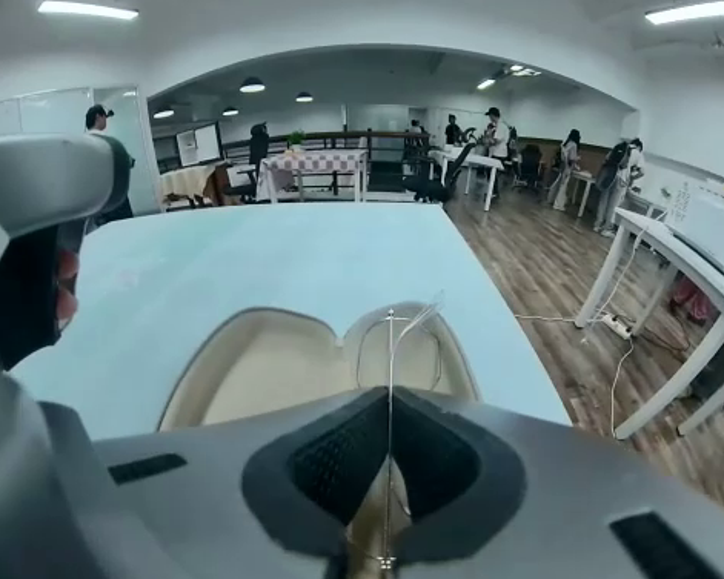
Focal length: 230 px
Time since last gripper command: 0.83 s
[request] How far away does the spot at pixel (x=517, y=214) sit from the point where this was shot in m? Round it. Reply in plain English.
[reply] The depth is 2.79 m.
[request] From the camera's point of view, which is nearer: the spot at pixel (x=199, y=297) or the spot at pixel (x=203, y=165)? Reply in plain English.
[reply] That's the spot at pixel (x=199, y=297).
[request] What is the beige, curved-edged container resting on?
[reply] the table in front of you
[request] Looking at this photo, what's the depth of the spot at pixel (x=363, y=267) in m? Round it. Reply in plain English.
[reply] Estimated at 0.30 m.
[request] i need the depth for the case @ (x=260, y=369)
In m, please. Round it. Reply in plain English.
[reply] The case @ (x=260, y=369) sits about 0.18 m away.
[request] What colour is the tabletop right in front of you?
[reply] The tabletop is light blue.
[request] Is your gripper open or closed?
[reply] Your gripper is closed, with its fingertips together around a thin wire object.
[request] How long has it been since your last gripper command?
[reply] 0.83 s
